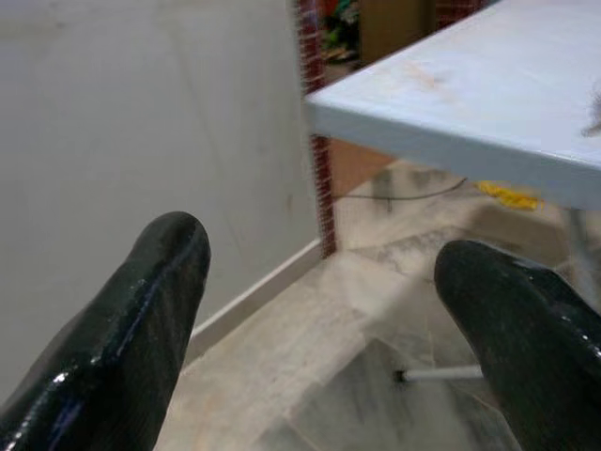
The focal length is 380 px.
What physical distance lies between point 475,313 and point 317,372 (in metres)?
0.964

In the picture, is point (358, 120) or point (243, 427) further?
point (243, 427)

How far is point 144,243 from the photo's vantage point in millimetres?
83

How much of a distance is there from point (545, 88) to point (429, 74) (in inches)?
5.56

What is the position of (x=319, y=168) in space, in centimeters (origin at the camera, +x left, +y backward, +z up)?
(-4.3, -110.5, 15.6)

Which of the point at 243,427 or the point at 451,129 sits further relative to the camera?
the point at 243,427

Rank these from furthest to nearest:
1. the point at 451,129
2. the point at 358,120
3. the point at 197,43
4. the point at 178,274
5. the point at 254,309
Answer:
the point at 254,309, the point at 197,43, the point at 358,120, the point at 451,129, the point at 178,274

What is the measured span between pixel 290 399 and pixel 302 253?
442mm

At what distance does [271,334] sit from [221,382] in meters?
0.186

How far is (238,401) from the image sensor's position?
3.104ft

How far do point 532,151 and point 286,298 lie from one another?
943 mm

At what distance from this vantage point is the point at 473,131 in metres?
0.371

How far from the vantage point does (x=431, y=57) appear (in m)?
0.567

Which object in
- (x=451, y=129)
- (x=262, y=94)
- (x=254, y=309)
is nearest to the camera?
(x=451, y=129)

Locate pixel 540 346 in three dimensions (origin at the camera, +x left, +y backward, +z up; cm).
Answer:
(-4.2, -6.7, -2.2)

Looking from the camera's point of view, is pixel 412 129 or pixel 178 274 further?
pixel 412 129

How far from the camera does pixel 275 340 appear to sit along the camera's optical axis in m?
1.070

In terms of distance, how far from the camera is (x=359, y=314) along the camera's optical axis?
43.57 inches

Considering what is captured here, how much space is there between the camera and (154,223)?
93mm

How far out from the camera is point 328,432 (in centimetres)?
86.7

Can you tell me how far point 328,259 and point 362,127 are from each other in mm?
893

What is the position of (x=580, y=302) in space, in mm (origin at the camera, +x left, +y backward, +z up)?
(-49, -67, -14)

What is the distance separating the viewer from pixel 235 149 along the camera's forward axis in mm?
921
